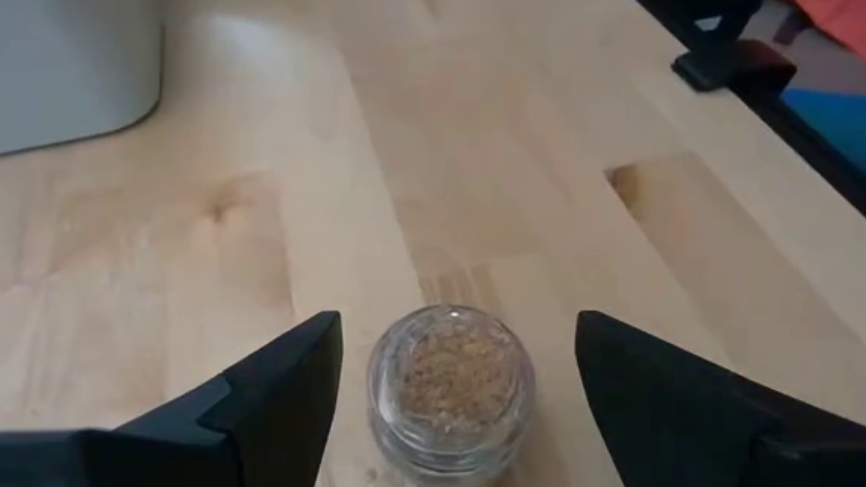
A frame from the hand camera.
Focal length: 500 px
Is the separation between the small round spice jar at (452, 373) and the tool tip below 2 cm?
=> Yes.
